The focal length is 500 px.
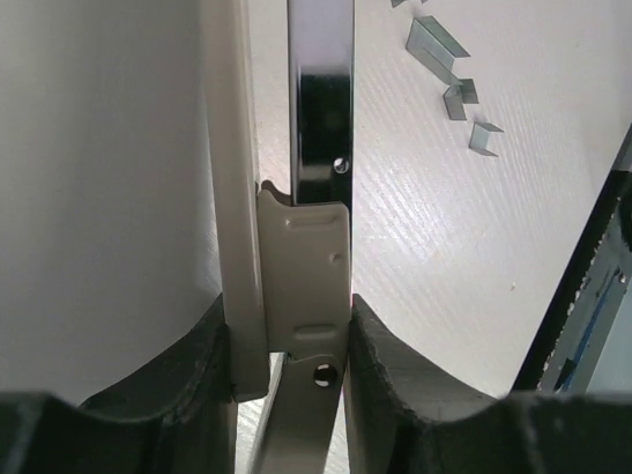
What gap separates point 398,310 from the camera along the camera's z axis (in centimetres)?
22.1

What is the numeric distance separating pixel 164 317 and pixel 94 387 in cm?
2.5

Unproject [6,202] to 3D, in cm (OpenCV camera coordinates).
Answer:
(-6.6, -0.7, 10.4)

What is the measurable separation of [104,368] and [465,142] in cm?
18.3

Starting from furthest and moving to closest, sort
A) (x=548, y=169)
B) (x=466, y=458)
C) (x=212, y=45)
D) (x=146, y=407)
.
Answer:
1. (x=548, y=169)
2. (x=212, y=45)
3. (x=146, y=407)
4. (x=466, y=458)

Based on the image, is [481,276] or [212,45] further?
[481,276]

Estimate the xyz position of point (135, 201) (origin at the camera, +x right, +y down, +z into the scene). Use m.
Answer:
(-0.046, -0.009, 0.125)

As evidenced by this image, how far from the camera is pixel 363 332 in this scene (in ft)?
0.352

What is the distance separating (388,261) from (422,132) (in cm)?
5.6

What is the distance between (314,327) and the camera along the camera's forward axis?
0.118 meters

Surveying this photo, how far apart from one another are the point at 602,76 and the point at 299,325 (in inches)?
13.50

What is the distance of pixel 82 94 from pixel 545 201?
0.290 m

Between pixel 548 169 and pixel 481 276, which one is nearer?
pixel 481 276

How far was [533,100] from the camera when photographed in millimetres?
281

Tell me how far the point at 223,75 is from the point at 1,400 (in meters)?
0.081

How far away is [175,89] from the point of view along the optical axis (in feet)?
0.418

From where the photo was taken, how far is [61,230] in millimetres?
113

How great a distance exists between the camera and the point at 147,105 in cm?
12.3

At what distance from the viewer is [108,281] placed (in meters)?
0.123

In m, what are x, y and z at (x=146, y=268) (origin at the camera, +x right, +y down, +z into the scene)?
(-0.045, 0.008, 0.130)

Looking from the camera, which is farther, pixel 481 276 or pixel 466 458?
pixel 481 276

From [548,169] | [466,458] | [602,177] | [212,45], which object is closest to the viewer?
[466,458]

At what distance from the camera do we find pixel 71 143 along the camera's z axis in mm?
111
